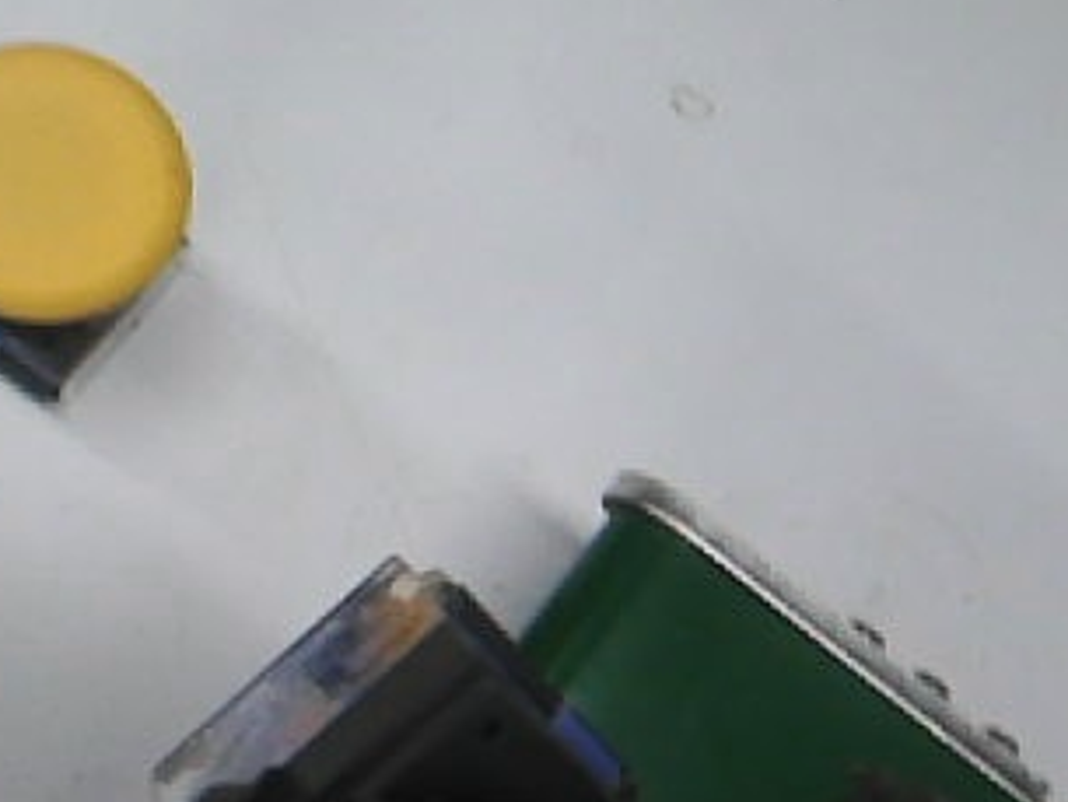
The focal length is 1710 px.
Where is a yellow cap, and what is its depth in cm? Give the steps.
Position in the image: (40, 159)
Edges: (43, 47), (43, 323)
Size in pixels = 323 - 47 = 276 px
Real size: about 3.7 cm
Depth = focal length * real size / size in pixels = 1710 * 3.7 / 276 = 22.9 cm
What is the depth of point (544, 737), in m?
0.144
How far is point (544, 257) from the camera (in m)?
0.328
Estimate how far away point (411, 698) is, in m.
0.140
